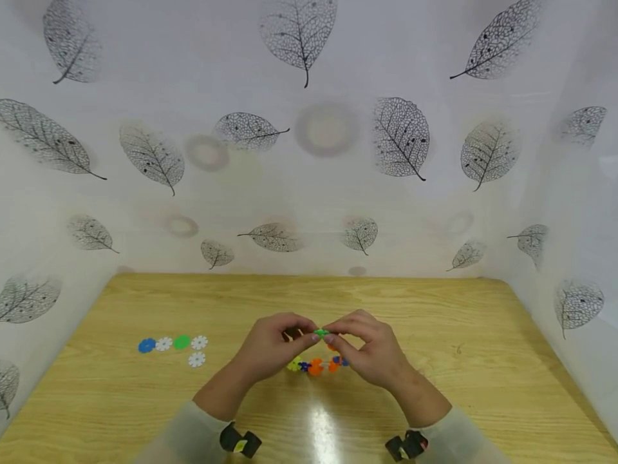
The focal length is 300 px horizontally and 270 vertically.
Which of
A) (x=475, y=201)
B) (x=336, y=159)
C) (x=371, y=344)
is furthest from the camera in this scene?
(x=475, y=201)

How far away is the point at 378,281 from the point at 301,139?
17.34 inches

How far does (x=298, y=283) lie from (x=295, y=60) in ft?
1.71

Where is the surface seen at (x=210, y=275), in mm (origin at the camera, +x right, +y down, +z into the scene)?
(-246, 121, 754)

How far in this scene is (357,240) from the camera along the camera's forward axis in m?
0.67

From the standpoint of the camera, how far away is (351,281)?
752 mm

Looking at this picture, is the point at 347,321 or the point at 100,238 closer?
the point at 347,321

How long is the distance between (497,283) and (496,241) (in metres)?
0.15

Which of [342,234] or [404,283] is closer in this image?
[342,234]

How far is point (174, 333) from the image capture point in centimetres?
63.2

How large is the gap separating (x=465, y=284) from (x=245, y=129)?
0.65m

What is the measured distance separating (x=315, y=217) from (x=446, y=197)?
0.26 meters

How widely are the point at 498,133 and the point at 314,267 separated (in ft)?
1.53

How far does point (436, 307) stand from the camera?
694 mm

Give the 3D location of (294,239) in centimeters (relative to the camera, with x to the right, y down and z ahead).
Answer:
(-3.3, 1.8, 67.2)

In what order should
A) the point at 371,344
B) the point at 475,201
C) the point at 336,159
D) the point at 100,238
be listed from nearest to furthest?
the point at 371,344 → the point at 336,159 → the point at 475,201 → the point at 100,238

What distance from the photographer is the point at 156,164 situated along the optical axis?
53.5cm

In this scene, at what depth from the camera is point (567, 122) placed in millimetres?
517

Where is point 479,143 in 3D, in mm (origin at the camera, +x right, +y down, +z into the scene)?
(289, -166, 522)

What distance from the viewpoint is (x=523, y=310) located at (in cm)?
69.8

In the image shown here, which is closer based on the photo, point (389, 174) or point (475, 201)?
point (389, 174)

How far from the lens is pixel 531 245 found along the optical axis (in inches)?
26.46

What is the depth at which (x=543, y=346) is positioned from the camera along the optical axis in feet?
2.08
